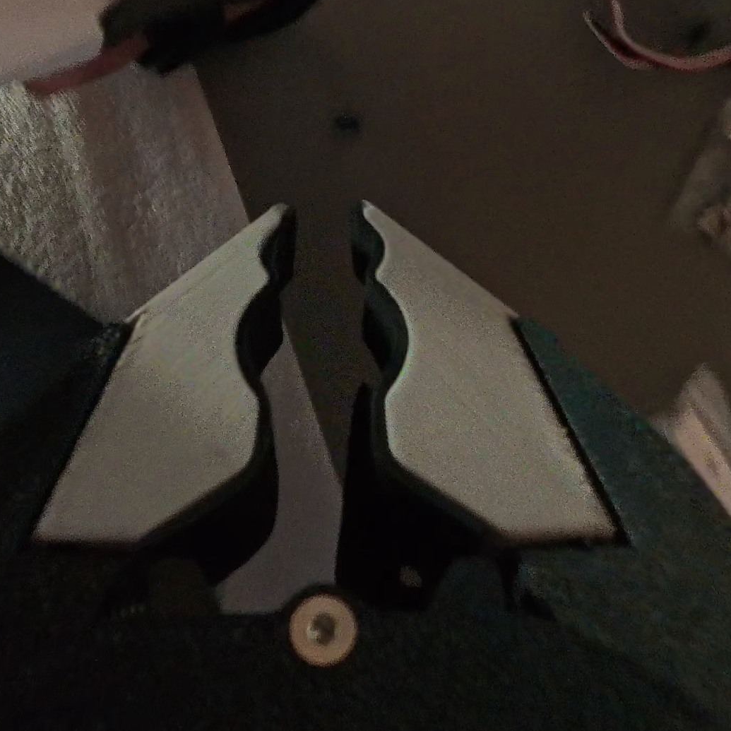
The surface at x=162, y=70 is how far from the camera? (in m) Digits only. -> 0.132
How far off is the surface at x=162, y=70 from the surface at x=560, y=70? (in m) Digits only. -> 0.139
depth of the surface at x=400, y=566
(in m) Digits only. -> 0.172
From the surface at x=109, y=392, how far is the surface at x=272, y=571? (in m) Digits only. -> 0.107
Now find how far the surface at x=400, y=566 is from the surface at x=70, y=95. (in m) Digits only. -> 0.200
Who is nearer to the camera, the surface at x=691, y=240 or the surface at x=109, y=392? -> surface at x=109, y=392
